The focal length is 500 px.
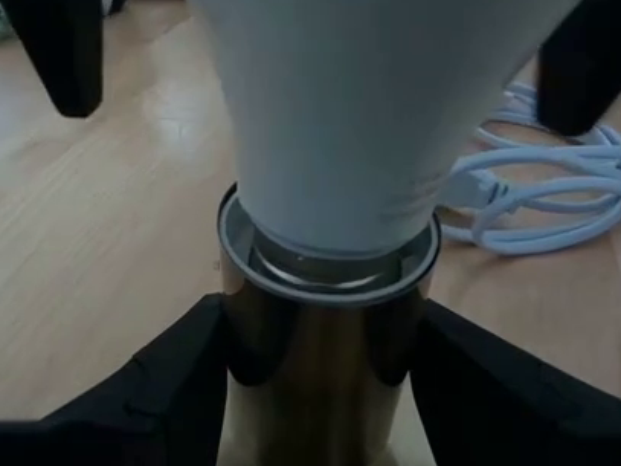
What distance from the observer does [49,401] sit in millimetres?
139

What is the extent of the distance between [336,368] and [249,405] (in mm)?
26

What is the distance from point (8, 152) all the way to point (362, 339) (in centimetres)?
24.3

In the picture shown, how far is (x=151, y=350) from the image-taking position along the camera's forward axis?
0.249 feet

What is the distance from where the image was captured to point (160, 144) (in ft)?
0.844

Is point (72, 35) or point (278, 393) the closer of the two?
point (72, 35)

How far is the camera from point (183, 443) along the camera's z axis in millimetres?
65

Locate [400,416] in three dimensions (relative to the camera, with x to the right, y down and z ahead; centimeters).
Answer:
(2.5, 5.1, 13.9)

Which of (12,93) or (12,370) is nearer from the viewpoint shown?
(12,370)

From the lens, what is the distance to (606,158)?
0.222 meters

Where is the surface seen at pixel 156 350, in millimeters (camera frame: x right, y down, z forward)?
(-24, 18, 76)

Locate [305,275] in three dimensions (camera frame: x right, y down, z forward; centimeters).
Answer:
(-0.1, 0.6, 7.5)

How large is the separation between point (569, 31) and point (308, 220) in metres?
0.053

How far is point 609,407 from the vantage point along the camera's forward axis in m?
0.064

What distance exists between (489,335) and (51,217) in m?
0.187

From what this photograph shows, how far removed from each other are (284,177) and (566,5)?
36 millimetres

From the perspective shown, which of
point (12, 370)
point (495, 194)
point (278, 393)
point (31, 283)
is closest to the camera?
point (278, 393)

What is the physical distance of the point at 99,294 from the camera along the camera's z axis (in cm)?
17.3

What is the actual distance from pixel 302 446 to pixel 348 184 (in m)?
0.062

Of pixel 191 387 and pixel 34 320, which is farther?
pixel 34 320

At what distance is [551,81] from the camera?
0.086 m

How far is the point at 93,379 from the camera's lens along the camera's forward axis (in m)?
0.145

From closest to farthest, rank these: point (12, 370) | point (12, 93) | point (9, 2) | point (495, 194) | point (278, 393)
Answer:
point (9, 2), point (278, 393), point (12, 370), point (495, 194), point (12, 93)
